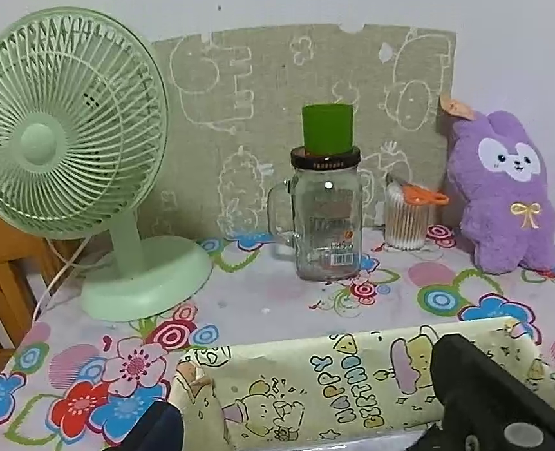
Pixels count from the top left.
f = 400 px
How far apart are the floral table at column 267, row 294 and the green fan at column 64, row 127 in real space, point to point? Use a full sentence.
A string stretched from the floral table at column 267, row 294 to the green fan at column 64, row 127 would measure 26.6 centimeters.
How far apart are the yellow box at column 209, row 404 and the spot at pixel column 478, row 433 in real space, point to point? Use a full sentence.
A string stretched from the yellow box at column 209, row 404 to the spot at pixel column 478, row 433 would measure 16.9 centimeters.
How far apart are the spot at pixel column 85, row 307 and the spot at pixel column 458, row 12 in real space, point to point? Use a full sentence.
A string stretched from the spot at pixel column 85, row 307 to the spot at pixel column 458, row 12 would measure 59.1 centimeters.
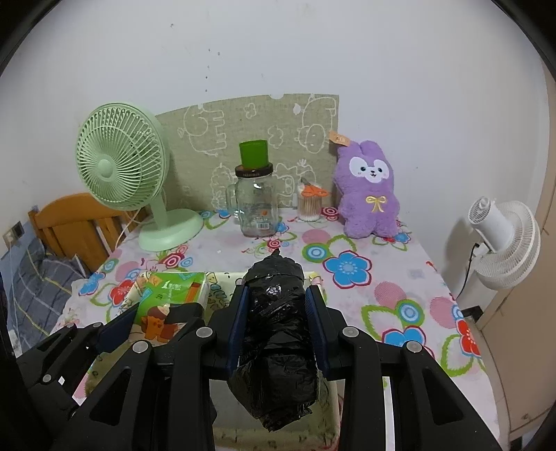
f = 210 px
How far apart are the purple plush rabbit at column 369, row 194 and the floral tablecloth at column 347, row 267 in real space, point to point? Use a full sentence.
A string stretched from the purple plush rabbit at column 369, row 194 to the floral tablecloth at column 347, row 267 would measure 15.3 centimeters.
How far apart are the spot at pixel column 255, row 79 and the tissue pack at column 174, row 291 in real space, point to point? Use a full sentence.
A string stretched from the spot at pixel column 255, row 79 to the tissue pack at column 174, row 291 would measure 45.6 centimeters.
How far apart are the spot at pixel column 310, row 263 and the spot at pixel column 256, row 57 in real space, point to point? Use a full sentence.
A string stretched from the spot at pixel column 310, row 263 to the spot at pixel column 256, row 57 would measure 45.2 centimeters.
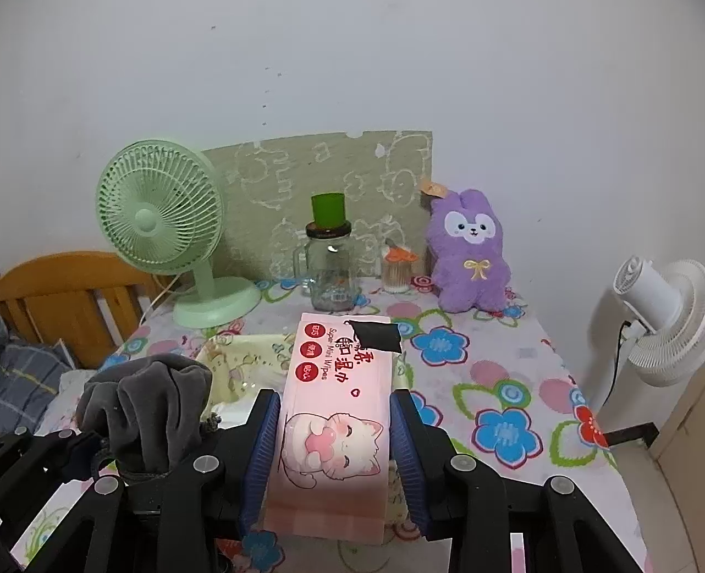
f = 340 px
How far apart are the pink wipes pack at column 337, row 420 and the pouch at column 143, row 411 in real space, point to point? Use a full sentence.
A string stretched from the pink wipes pack at column 337, row 420 to the pouch at column 143, row 411 would measure 6.7 centimeters.
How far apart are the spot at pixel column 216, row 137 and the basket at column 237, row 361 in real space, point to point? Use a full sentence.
A string stretched from the spot at pixel column 216, row 137 to the basket at column 237, row 361 would measure 45.8 centimeters.
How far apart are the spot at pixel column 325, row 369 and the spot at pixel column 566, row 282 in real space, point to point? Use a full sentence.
A string stretched from the spot at pixel column 325, row 369 to the spot at pixel column 566, row 282 would measure 72.5 centimeters.
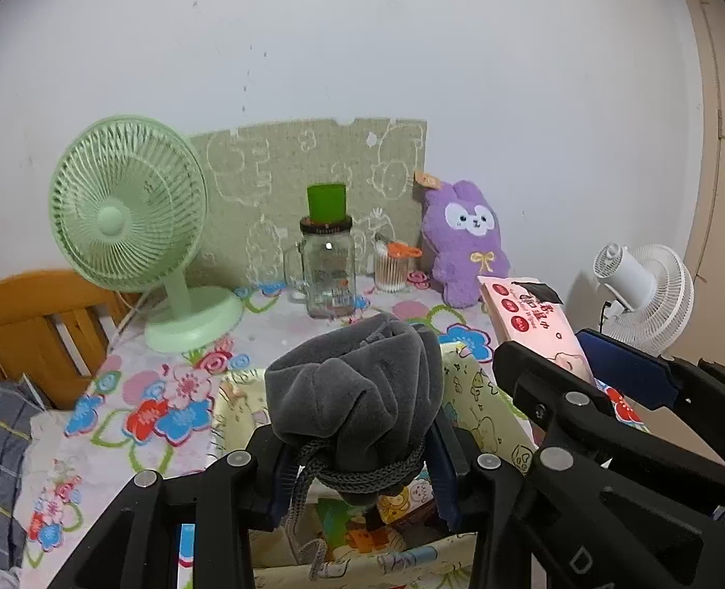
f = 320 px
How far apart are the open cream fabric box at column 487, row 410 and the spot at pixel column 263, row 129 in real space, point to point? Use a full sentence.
A string stretched from the open cream fabric box at column 487, row 410 to the spot at pixel column 263, row 129 would measure 49.2 centimeters.
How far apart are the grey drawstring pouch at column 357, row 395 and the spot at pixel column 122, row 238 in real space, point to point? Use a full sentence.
A string stretched from the grey drawstring pouch at column 357, row 395 to the spot at pixel column 122, row 238 would measure 33.2 centimeters.
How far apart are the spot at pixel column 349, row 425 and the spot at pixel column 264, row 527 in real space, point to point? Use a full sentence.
A string stretched from the spot at pixel column 349, row 425 to the spot at pixel column 264, row 527 would measure 3.5 centimeters.
